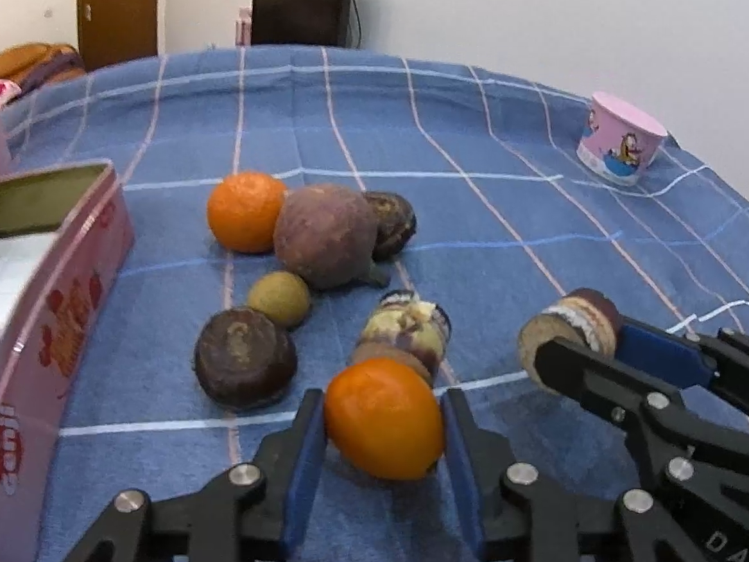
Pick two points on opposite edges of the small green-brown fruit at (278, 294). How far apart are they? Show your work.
Actual size ≈ 2.6 cm
Endpoints: (256, 281), (308, 314)
Size in pixels = sqrt((308 - 256)^2 + (314 - 281)^2) = 62 px
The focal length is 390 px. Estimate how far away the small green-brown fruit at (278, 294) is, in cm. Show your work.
Depth = focal length * actual size / size in pixels = 390 * 2.6 / 62 = 16.4 cm
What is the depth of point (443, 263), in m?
0.215
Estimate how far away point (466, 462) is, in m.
0.084
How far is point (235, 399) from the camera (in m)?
0.125
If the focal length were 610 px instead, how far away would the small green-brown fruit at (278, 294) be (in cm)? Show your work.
Depth = focal length * actual size / size in pixels = 610 * 2.6 / 62 = 25.6 cm
